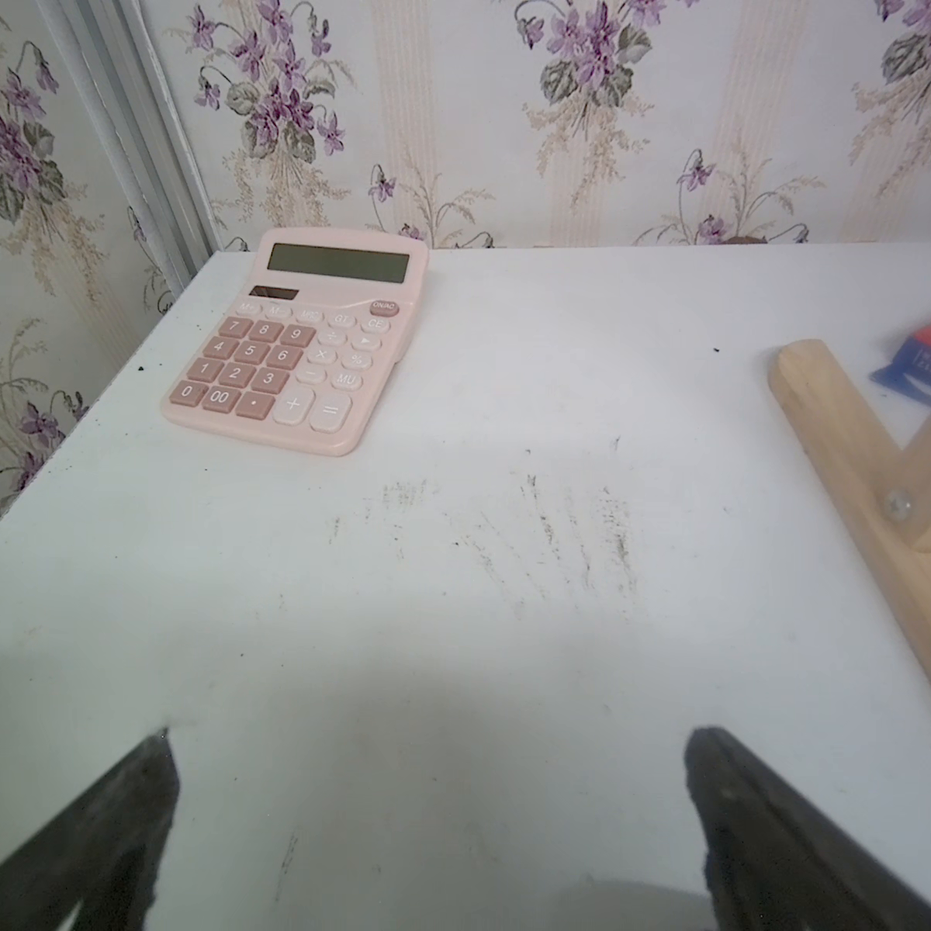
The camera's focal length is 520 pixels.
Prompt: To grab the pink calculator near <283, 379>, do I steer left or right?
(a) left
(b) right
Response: a

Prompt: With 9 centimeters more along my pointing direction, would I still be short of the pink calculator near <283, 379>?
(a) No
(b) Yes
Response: b

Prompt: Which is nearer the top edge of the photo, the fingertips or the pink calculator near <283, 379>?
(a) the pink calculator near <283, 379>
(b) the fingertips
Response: a

